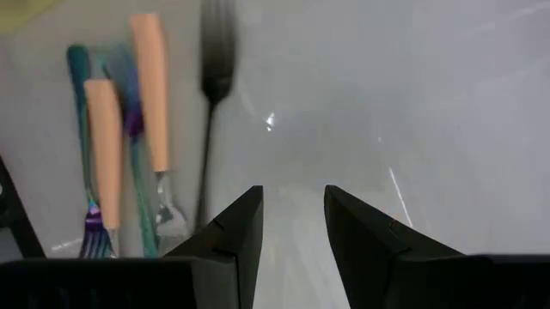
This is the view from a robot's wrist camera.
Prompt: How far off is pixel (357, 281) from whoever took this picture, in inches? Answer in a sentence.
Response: It's about 3.0 inches away.

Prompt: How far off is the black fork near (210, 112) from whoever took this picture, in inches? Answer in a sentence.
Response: It's about 8.1 inches away.

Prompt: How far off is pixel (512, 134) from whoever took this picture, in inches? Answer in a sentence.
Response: It's about 7.1 inches away.

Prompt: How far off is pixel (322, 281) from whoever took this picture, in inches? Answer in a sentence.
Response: It's about 8.0 inches away.

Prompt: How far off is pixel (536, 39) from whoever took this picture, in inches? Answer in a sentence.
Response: It's about 6.8 inches away.

